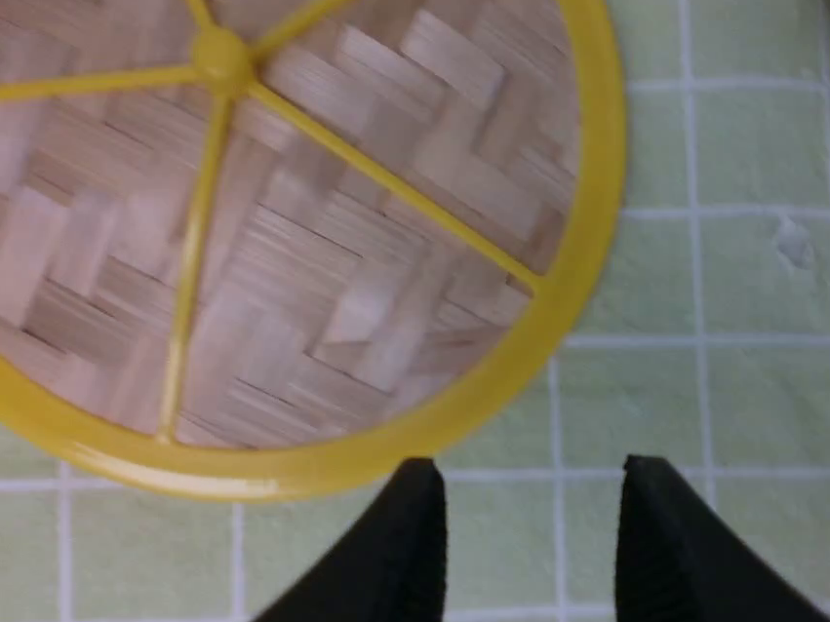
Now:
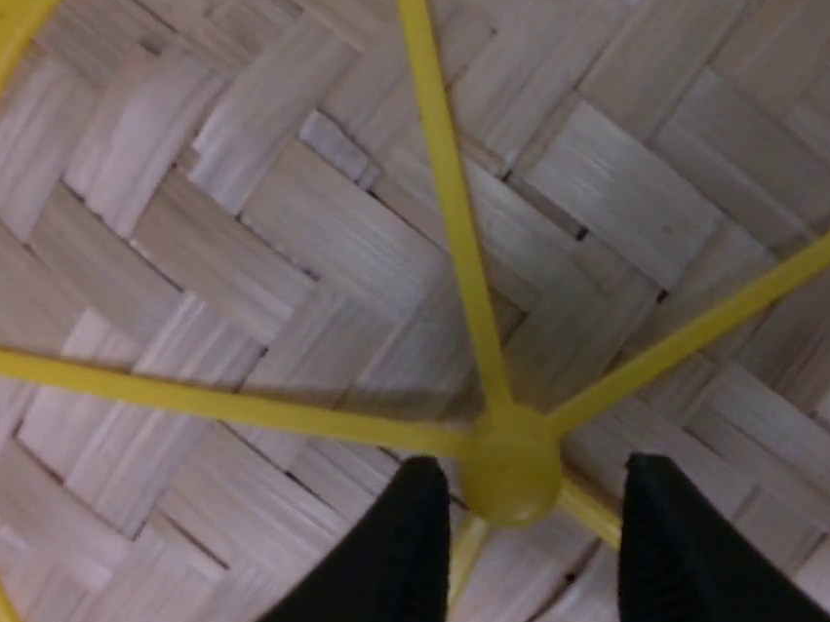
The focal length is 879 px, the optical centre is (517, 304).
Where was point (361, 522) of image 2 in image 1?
on the gripper
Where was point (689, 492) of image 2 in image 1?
on the gripper
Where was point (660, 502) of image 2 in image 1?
on the gripper
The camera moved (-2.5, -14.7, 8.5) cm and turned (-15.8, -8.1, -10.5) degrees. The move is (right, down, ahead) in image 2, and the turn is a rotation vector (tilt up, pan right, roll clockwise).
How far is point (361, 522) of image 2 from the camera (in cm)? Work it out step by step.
Match in image 1: it moves with the camera, so can't triangulate
Depth by eye ~ 9.5 cm
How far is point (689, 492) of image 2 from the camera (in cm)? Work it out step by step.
Match in image 1: it moves with the camera, so can't triangulate
Depth by eye ~ 10.3 cm
